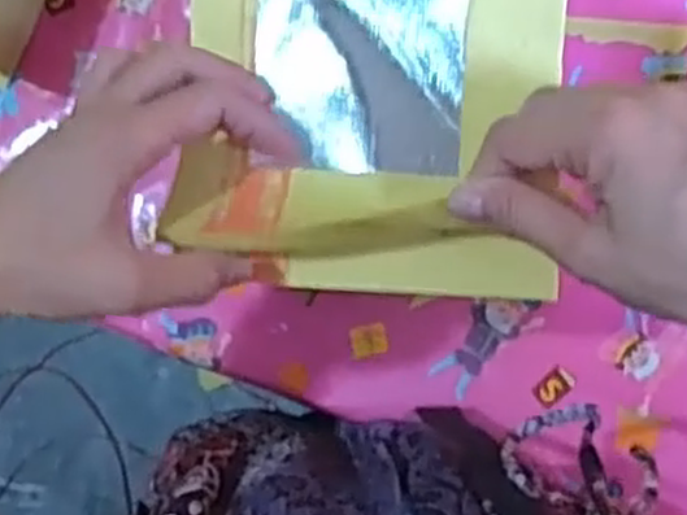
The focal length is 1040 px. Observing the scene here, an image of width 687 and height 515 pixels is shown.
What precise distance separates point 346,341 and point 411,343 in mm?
38

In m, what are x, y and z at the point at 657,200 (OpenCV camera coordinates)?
(0.102, -0.019, 0.340)

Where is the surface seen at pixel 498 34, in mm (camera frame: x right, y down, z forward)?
(66, -95, 442)

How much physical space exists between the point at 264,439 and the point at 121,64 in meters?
0.266

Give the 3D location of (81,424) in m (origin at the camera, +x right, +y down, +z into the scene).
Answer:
(-0.354, 0.224, 1.405)

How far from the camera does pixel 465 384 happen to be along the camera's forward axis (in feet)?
1.978

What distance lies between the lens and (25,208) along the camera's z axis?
1.213 feet

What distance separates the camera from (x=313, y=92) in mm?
446

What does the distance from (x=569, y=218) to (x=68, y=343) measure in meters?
1.138

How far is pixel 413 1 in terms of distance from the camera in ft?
1.449

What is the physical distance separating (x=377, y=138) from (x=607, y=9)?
0.771 feet

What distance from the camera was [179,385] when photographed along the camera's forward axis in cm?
139.5

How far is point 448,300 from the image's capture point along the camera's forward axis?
0.611m

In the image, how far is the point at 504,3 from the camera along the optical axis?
1.440 ft

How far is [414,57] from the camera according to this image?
17.48 inches

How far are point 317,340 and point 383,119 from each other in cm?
20.4

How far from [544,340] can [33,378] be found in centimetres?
96.9

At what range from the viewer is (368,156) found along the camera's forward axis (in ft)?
1.441
